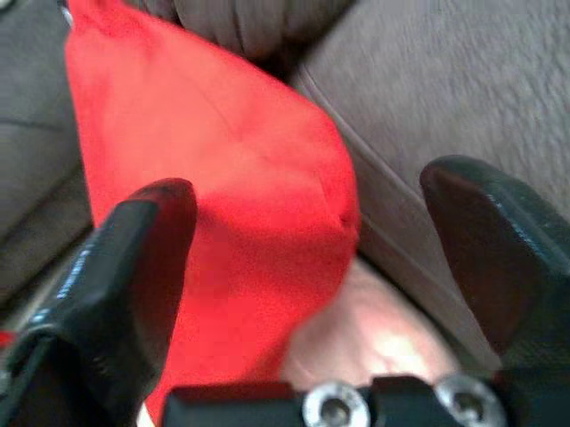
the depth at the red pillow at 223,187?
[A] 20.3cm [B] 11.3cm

B

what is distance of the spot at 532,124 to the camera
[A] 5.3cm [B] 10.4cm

B

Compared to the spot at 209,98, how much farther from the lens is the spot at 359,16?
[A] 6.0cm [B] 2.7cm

B

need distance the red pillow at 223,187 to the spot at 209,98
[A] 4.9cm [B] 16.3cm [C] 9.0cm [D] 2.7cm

A

